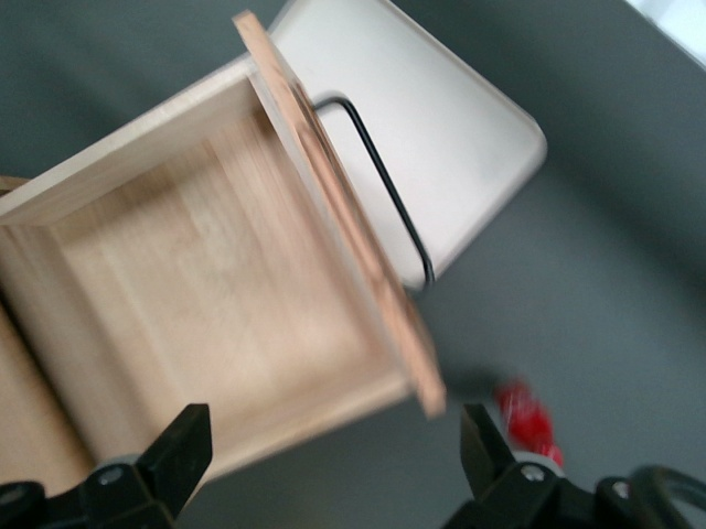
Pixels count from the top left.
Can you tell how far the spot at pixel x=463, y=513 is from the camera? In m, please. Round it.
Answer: Approximately 0.08m.
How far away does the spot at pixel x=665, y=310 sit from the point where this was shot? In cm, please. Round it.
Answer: Its depth is about 56cm.
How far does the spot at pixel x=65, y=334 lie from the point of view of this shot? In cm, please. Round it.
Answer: Looks like 36cm.
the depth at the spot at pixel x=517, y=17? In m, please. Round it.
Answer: 0.54m or so.
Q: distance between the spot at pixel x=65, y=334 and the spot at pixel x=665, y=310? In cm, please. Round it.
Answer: That's roughly 69cm.
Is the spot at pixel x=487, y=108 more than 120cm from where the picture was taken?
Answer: no
